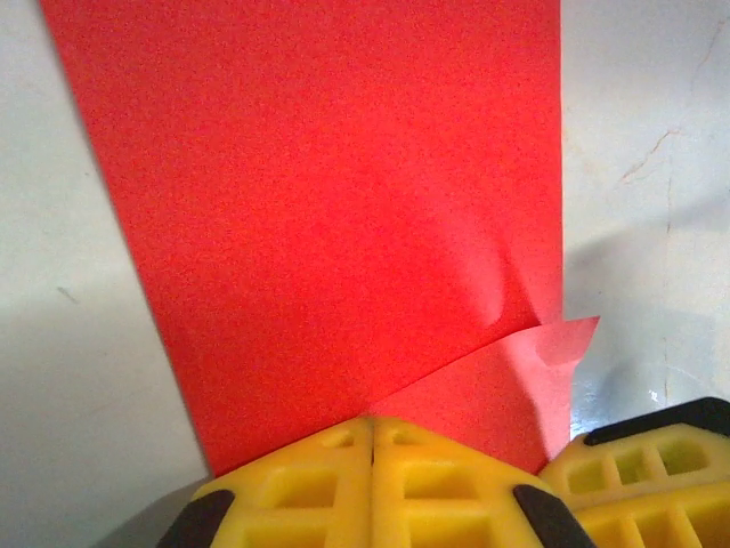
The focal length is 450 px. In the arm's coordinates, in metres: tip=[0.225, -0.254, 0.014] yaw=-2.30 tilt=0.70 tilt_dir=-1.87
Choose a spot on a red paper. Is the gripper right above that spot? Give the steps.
Red paper: pixel (331, 171)
Where the gripper would land: (368, 437)
Offset right in the picture ~ -0.008 m
Offset up in the picture ~ 0.055 m
Picture right, in the arm's axes = (cos(yaw), sin(yaw)) = (cos(-2.30), sin(-2.30)) = (-0.666, -0.746)
Picture up, in the arm's axes = (-sin(yaw), cos(yaw)) = (0.746, -0.666)
Move = offset right * picture right + offset up * picture up = -0.008 * (-0.666, -0.746) + 0.055 * (0.746, -0.666) = (0.046, -0.031) m
New position = tip + move = (0.225, -0.254) + (0.046, -0.031) = (0.271, -0.285) m
Length of the move = sqrt(0.046**2 + (-0.031)**2) = 0.055 m
Lined up (within 0.02 m)? 0.055 >= 0.02, so no
